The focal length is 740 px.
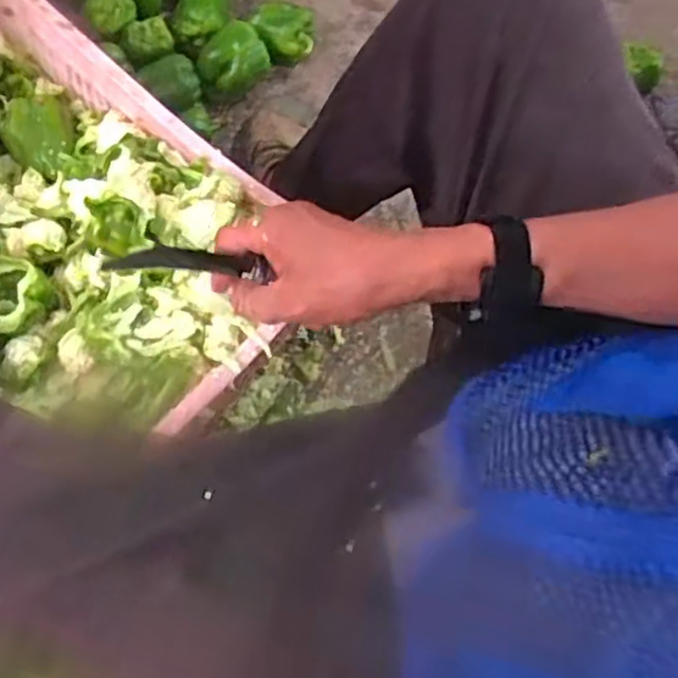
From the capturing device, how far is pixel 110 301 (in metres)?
0.656

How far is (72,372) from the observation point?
2.137ft

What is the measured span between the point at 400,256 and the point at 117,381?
0.961 feet

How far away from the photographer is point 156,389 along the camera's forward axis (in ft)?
2.110

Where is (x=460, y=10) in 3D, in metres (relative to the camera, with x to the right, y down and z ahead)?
(0.091, -0.252, 0.559)

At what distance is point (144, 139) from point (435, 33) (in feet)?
1.059

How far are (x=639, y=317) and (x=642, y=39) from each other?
35.81 inches

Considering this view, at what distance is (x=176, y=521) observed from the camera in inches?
20.62

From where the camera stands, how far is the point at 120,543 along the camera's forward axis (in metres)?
0.501

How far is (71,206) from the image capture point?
694 millimetres

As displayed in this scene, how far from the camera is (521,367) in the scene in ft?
1.744

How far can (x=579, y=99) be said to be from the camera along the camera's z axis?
56.4 cm

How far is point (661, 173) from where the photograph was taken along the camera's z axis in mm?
580

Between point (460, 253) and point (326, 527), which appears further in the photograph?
point (326, 527)

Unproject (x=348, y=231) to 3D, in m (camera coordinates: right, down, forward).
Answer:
(0.004, -0.075, 0.506)

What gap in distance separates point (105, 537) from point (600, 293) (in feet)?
1.147

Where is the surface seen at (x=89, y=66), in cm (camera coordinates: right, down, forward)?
(-27.3, -30.0, 74.7)

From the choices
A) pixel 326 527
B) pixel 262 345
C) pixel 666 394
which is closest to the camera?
pixel 666 394

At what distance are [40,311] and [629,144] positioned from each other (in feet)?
1.675

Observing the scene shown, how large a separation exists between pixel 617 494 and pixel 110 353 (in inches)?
16.33

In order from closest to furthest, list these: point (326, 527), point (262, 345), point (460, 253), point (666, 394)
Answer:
point (666, 394), point (460, 253), point (326, 527), point (262, 345)

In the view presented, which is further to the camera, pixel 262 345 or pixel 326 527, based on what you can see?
pixel 262 345
